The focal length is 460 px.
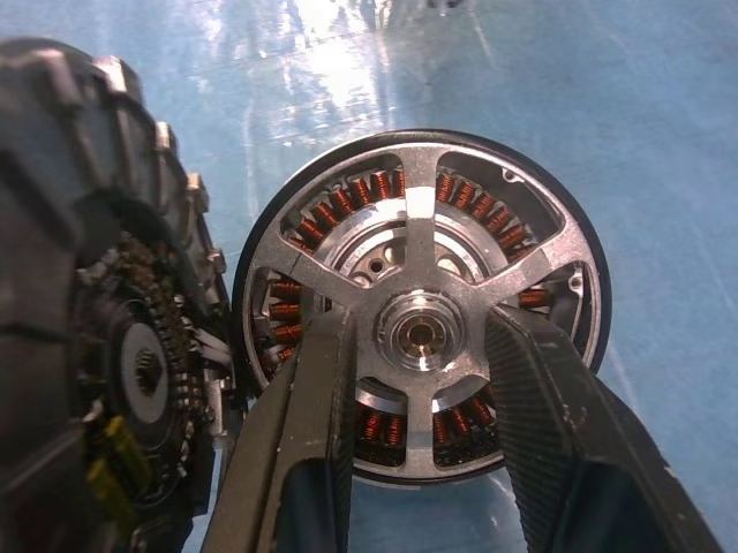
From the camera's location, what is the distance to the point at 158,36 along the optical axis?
211 mm

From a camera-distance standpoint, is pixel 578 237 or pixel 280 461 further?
pixel 578 237

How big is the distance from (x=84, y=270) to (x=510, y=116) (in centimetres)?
16.8

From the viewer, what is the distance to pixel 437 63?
0.197 metres

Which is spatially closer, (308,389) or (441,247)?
(308,389)

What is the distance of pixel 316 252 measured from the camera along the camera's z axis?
11.3cm

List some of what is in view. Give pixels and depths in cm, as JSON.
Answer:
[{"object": "spoked rotor", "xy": [427, 242], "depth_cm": 9.9}]

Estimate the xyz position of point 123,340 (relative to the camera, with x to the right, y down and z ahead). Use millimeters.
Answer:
(-41, 11, 76)

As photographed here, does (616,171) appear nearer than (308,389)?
No

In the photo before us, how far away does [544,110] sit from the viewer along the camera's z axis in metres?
0.185

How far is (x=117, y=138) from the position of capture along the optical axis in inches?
3.00

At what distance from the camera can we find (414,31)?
0.203 meters

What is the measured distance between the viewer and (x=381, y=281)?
0.100 m

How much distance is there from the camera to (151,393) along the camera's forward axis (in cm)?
8.3

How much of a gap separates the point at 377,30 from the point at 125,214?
0.166m

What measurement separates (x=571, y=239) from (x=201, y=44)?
7.54 inches

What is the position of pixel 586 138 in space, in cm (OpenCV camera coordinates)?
(8.6, -5.5, 18.0)

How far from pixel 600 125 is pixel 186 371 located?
0.581ft
